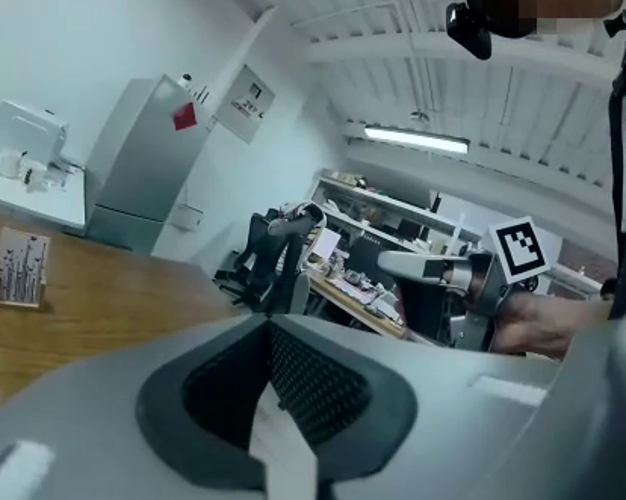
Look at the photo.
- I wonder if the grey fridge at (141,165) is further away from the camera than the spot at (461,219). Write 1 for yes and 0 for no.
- 0
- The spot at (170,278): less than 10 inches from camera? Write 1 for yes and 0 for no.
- 0
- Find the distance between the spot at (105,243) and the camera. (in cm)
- 103.1 centimetres
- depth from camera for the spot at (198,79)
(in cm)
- 140.6 centimetres
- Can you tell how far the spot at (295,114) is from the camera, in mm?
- 2247 millimetres
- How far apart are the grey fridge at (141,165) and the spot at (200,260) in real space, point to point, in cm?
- 129.2 centimetres
